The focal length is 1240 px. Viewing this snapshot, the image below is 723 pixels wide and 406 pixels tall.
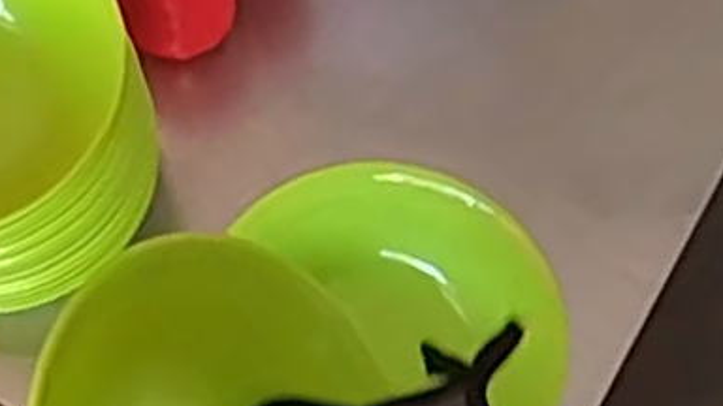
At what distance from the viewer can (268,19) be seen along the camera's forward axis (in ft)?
2.846

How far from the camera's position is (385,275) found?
62.5 cm

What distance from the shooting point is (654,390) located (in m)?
1.565

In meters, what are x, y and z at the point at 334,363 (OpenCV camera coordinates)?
(-0.011, 0.065, 0.499)

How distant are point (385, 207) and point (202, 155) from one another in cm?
36.5

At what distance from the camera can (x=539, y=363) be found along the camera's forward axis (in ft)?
1.974

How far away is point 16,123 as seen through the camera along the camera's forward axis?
2.009ft

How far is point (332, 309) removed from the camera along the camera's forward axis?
0.496 m

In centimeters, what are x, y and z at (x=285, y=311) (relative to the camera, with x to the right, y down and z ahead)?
(-3.0, 4.2, 48.6)

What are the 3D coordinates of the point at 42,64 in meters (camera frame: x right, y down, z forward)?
(-0.159, -0.069, 0.609)

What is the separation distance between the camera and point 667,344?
1562mm

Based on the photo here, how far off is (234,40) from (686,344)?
0.903 meters

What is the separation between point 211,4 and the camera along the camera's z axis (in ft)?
2.485

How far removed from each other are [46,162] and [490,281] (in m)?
0.230

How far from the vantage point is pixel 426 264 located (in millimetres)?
621

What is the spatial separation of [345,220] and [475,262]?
0.221ft

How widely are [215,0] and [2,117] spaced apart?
192mm
